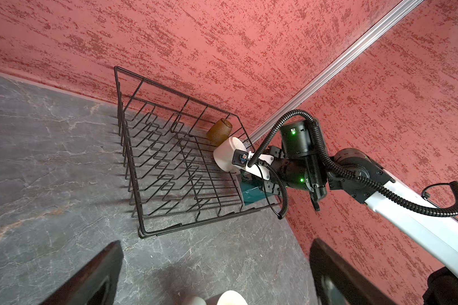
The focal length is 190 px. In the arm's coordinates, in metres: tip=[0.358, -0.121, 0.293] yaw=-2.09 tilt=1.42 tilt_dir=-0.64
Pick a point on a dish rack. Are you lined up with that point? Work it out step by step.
Dish rack: at (185, 194)
Going straight down, the gripper lands: below the picture
Error right in the picture ≈ 0.128 m
Error up in the picture ≈ 0.255 m
Picture right, in the arm's axes = (cos(yaw), sin(yaw)) = (cos(-2.09), sin(-2.09)) = (-0.496, -0.868)
Picture up, in the arm's axes = (-sin(yaw), cos(yaw)) = (0.868, -0.496)
Move = error right × picture right + error up × picture up = 0.128 × (-0.496, -0.868) + 0.255 × (0.868, -0.496) = (0.158, -0.238) m
New position = tip + move = (0.358, -0.121) + (0.158, -0.238) = (0.516, -0.359) m
Length of the move = √(0.158² + (-0.238)²) = 0.286 m
Lined up (within 0.02 m)? 0.286 ≥ 0.02, so no
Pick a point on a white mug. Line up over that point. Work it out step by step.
White mug: at (231, 298)
Going straight down, the gripper lands: below the picture
Error right in the picture ≈ 0.197 m
Error up in the picture ≈ 0.054 m
Picture right, in the arm's axes = (cos(yaw), sin(yaw)) = (cos(-2.09), sin(-2.09)) = (-0.496, -0.868)
Picture up, in the arm's axes = (-sin(yaw), cos(yaw)) = (0.868, -0.496)
Move = error right × picture right + error up × picture up = 0.197 × (-0.496, -0.868) + 0.054 × (0.868, -0.496) = (-0.051, -0.198) m
New position = tip + move = (0.358, -0.121) + (-0.051, -0.198) = (0.307, -0.319) m
Length of the move = √((-0.051)² + (-0.198)²) = 0.204 m
Lined up already (within 0.02 m)? 0.204 ≥ 0.02, so no
